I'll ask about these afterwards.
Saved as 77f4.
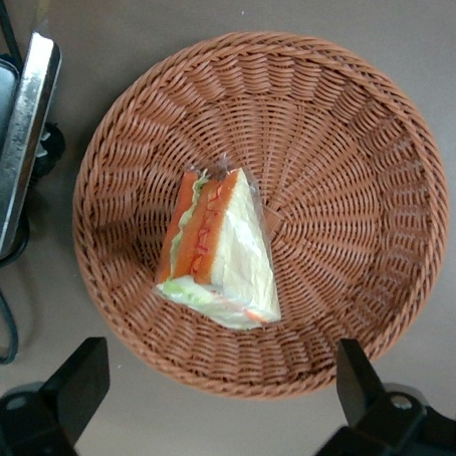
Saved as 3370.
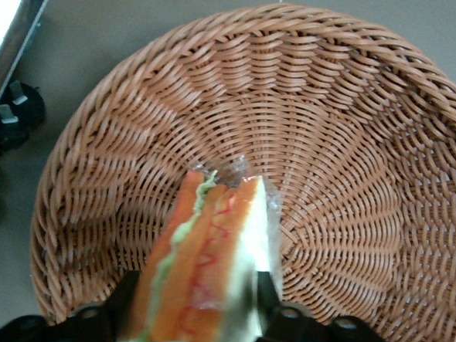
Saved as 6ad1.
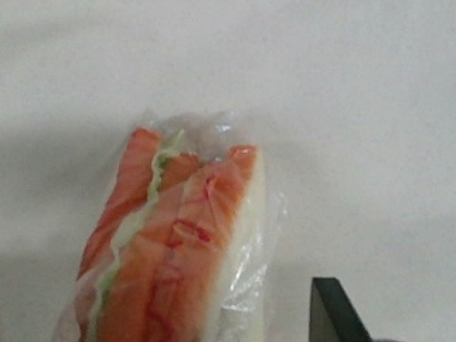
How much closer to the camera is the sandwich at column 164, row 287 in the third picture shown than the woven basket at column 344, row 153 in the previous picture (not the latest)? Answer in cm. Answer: 6 cm.
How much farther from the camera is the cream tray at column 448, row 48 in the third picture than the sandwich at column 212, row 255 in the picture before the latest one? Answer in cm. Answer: 8 cm.
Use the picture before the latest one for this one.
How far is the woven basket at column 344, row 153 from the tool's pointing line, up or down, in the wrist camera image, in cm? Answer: Up by 7 cm.
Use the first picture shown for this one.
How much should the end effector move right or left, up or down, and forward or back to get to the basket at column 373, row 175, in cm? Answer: Right by 12 cm, up by 6 cm and forward by 19 cm.
